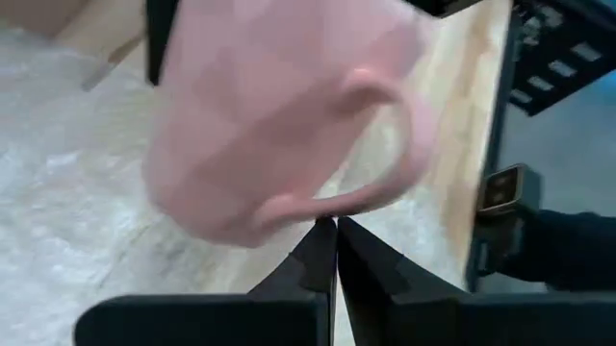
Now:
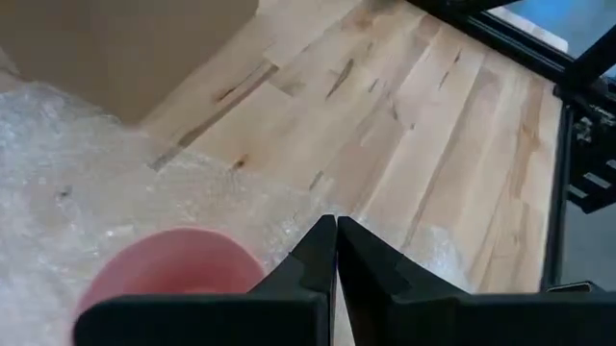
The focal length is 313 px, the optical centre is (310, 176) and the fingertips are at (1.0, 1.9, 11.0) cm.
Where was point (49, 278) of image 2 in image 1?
out of view
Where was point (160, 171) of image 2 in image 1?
[94, 92]
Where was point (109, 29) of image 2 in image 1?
out of view
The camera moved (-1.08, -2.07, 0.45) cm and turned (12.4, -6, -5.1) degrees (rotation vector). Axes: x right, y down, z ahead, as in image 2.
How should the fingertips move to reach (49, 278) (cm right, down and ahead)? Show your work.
In image 1: out of view, so can't triangulate
Depth by eye ≈ 22.5 cm
Right of the camera ≈ -19.1 cm
Down from the camera ≈ 7.5 cm
From the fingertips = (right, down, depth) − fingertips = (-19.1, 7.5, 22.5) − (1.0, 1.9, 11.0) = (-20.1, 5.6, 11.5) cm
Would the fingertips close on that exact spot? no
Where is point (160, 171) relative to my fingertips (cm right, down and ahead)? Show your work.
In image 1: (94, 92)
Lens distortion: small
Without the rotation = (94, 92) rotated by (-12.4, 6, 5.1) degrees = (151, 149)
Shift in y = 149 − 171 = -22 px
Pixels from centre = 149 − 176 = -27 px
Depth = (focal length × move down − pixels from centre × move ahead) ÷ shift = (313 × (-2.07) − (-27) × 0.45) ÷ (-22) = (-647.91 − (-12.15)) ÷ (-22) = -635.76 ÷ (-22) = 28.9 cm
Right of the camera ≈ -14.0 cm
Down from the camera ≈ -0.4 cm
From the fingertips = (right, down, depth) − fingertips = (-14.0, -0.4, 28.9) − (1.0, 1.9, 11.0) = (-15.0, -2.3, 17.9) cm
Would the fingertips close on that exact spot? no
